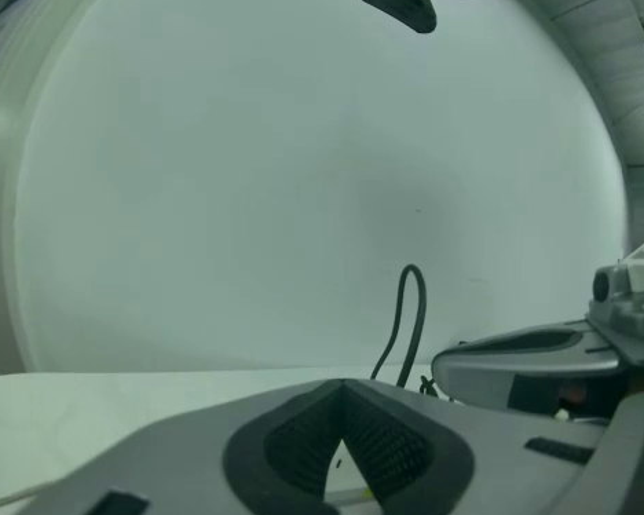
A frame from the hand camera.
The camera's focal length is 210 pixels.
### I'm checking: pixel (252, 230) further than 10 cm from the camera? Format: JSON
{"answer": true}

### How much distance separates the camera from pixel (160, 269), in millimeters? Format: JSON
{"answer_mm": 223}

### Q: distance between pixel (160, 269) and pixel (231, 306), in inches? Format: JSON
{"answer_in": 4}

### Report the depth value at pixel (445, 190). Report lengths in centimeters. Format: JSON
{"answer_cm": 26}

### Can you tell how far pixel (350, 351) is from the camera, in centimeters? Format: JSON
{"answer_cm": 27}

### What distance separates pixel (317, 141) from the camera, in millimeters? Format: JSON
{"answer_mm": 231}

